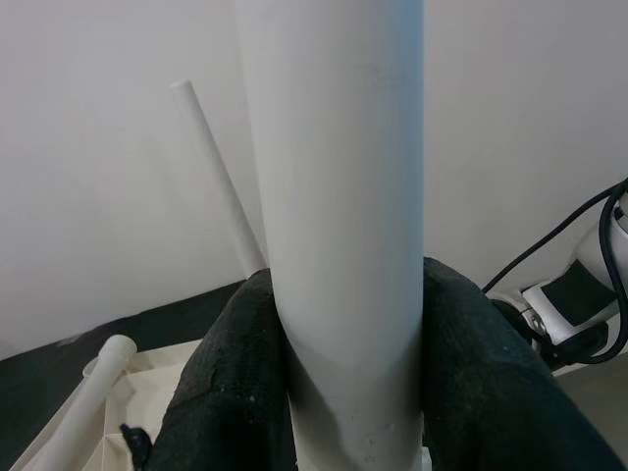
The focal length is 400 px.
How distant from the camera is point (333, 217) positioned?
0.204 ft

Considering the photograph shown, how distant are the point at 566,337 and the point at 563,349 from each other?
0.45 inches

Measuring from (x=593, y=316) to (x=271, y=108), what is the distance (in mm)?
349

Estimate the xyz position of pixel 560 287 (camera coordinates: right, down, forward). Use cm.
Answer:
(20.1, 4.3, 33.5)

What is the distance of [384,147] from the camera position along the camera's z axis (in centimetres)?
6.0

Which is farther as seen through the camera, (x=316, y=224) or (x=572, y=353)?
(x=572, y=353)

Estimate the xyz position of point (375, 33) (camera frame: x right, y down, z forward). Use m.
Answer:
(0.008, -0.028, 0.056)

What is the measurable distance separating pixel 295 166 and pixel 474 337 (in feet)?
0.13

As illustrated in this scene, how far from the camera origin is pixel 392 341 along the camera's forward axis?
6.9 cm

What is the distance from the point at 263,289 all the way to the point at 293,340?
12mm

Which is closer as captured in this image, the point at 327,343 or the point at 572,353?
the point at 327,343

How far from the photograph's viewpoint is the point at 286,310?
0.234ft

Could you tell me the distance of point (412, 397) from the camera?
0.08 m

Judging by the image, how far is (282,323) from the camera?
75 millimetres

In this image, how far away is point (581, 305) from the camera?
0.32 m

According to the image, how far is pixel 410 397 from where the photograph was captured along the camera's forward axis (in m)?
0.08

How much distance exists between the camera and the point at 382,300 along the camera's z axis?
67 mm

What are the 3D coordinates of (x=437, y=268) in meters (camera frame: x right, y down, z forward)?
(0.024, 0.007, 0.082)

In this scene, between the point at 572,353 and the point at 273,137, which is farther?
the point at 572,353

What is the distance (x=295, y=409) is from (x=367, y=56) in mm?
64
